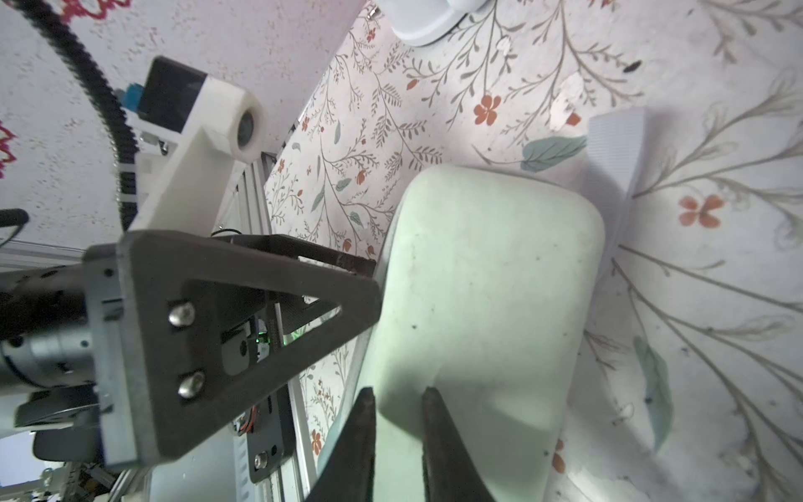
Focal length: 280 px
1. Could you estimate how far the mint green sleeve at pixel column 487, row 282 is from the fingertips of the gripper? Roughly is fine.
5 cm
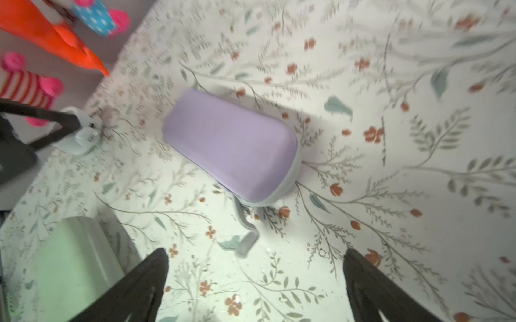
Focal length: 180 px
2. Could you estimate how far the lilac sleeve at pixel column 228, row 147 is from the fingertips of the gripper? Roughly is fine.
10 cm
